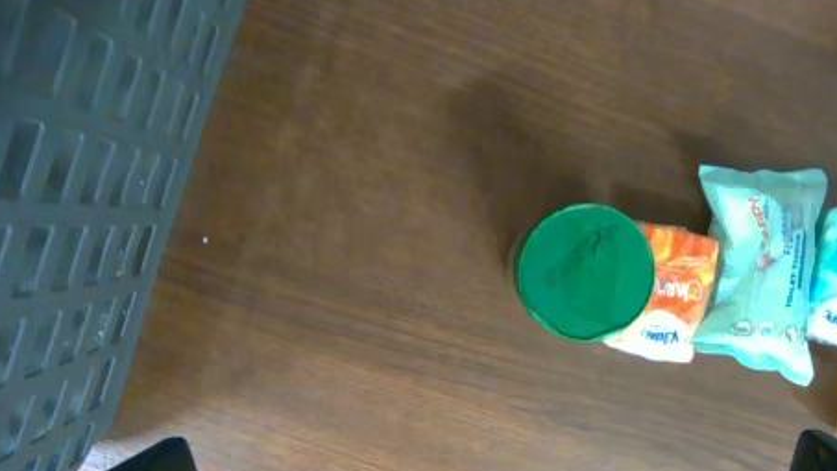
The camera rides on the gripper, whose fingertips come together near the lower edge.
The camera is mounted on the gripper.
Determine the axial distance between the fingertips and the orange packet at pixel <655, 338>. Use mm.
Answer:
~217 mm
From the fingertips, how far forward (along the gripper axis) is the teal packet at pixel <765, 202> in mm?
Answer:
~246 mm
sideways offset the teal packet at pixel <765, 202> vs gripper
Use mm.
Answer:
right by 150 mm
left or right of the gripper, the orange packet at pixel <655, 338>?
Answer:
right
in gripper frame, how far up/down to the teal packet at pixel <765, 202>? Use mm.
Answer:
down by 49 mm
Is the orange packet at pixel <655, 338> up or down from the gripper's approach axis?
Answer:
down
